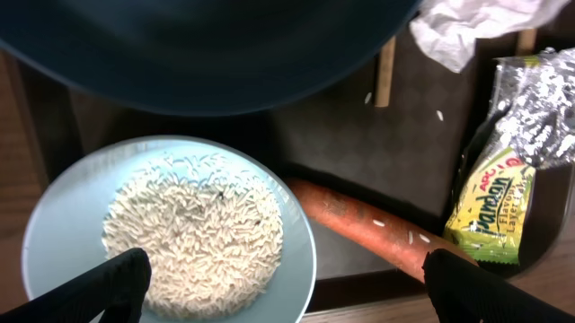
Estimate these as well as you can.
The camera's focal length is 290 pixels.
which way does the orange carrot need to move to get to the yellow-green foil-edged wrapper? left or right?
Right.
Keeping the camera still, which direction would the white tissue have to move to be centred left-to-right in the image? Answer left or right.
Left.
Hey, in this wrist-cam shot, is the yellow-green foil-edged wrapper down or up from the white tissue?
Down.
